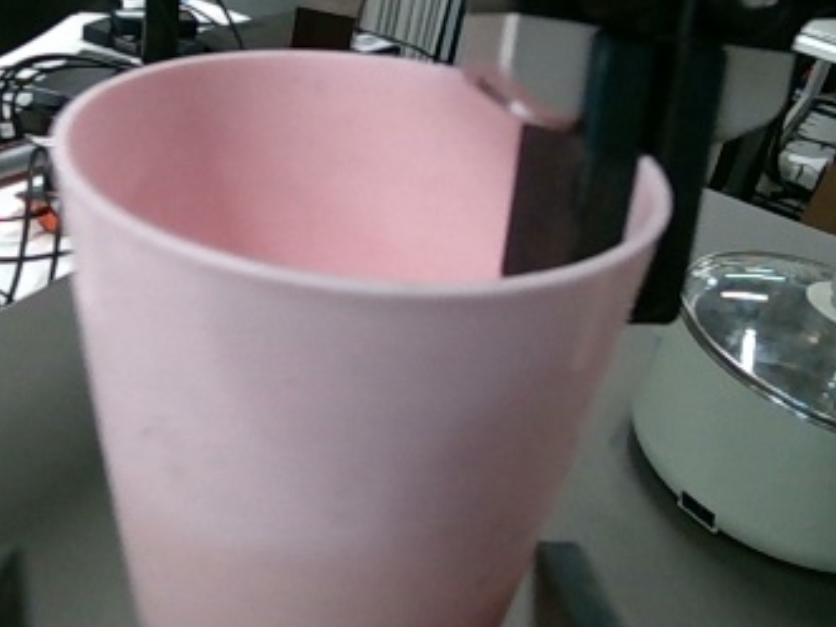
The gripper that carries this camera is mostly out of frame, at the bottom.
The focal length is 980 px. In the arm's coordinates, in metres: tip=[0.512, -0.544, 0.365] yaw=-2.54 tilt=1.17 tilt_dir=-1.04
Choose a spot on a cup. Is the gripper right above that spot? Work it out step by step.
Cup: pixel (338, 436)
Going straight down, the gripper lands: below the picture
Offset right in the picture ≈ 0.000 m
Offset up in the picture ≈ -0.024 m (as if seen from straight overhead; perspective puts the point's pixel above the landing spot)
Picture right, in the arm's axes = (cos(yaw), sin(yaw)) = (cos(-2.54), sin(-2.54)) = (-0.824, -0.566)
Picture up, in the arm's axes = (-sin(yaw), cos(yaw)) = (0.566, -0.824)
Move = offset right · picture right + offset up · picture up = 0.000 · (-0.824, -0.566) + (-0.024) · (0.566, -0.824) = (-0.014, 0.020) m
Goal = tip + move = (0.512, -0.544) + (-0.014, 0.020) = (0.498, -0.524) m
Distance to move = √((-0.014)² + 0.020²) = 0.024 m
Lined up (within 0.02 m)? 0.024 ≥ 0.02, so no
